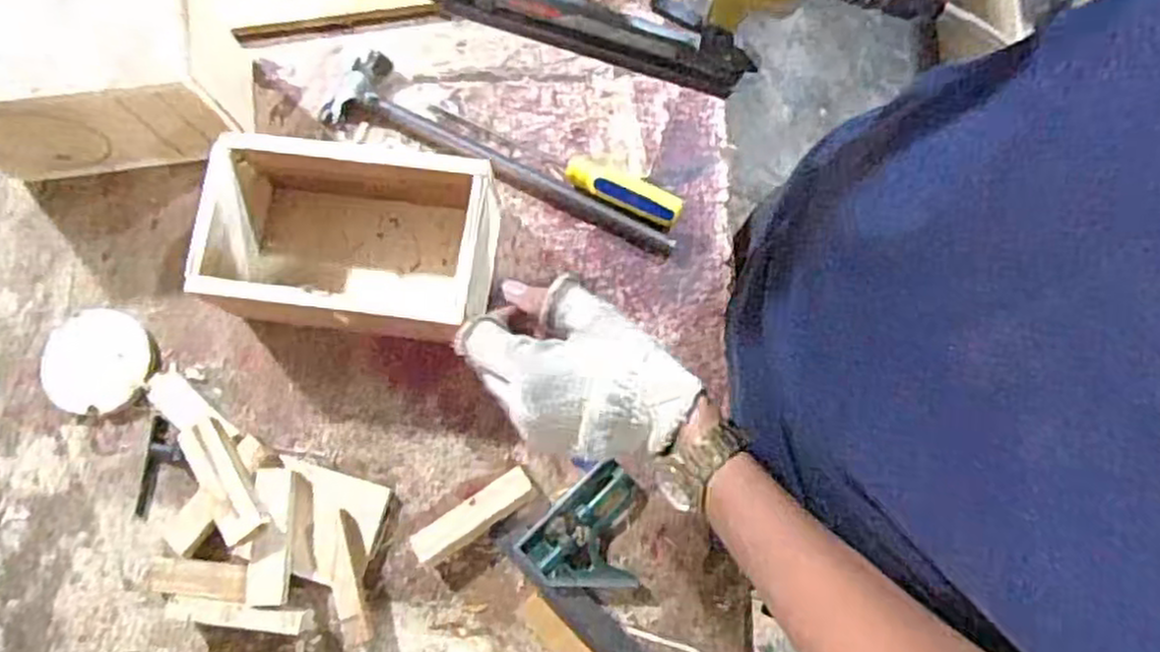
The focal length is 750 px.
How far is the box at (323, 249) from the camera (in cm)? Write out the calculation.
Endpoints: (193, 219), (496, 255)
Physical size: about 22.5 cm
Size in pixels = sqrt((496 - 193)^2 + (255 - 219)^2) = 305 px
Depth = focal length * physical size / size in pixels = 750 * 22.5 / 305 = 55.3 cm
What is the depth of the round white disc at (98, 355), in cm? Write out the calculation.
Endpoints: (39, 361), (157, 361)
Physical size: about 9.1 cm
Size in pixels = 157 - 39 = 118 px
Depth = focal length * physical size / size in pixels = 750 * 9.1 / 118 = 57.8 cm
